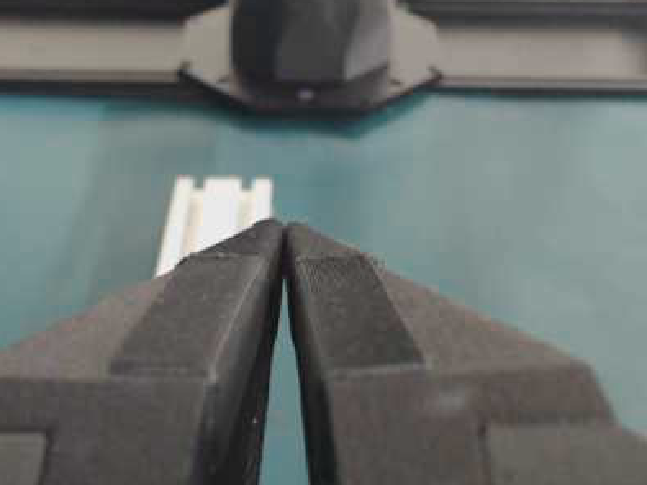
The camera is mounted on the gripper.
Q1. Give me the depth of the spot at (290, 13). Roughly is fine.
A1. It's about 79 cm away.

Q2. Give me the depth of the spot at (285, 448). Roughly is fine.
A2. It's about 52 cm away.

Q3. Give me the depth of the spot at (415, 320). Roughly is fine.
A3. It's about 11 cm away.

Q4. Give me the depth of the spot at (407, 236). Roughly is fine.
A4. It's about 68 cm away.

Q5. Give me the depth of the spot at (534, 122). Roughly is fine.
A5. It's about 81 cm away.

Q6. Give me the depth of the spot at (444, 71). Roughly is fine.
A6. It's about 86 cm away.

